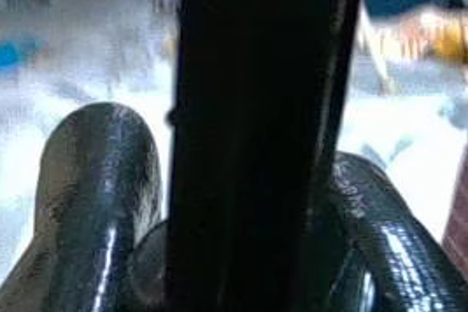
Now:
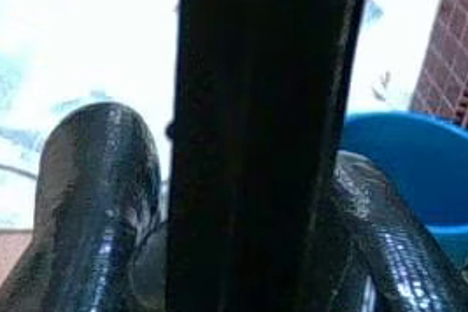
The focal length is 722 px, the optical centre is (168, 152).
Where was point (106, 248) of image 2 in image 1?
on the gripper
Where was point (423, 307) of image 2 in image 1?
on the gripper
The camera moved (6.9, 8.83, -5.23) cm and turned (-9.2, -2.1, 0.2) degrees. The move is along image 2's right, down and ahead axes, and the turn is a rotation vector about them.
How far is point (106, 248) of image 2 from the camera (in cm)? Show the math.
In image 1: it moves with the camera, so can't triangulate
Depth ≈ 6.8 cm
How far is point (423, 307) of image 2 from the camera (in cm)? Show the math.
In image 1: it moves with the camera, so can't triangulate
Depth ≈ 6.3 cm
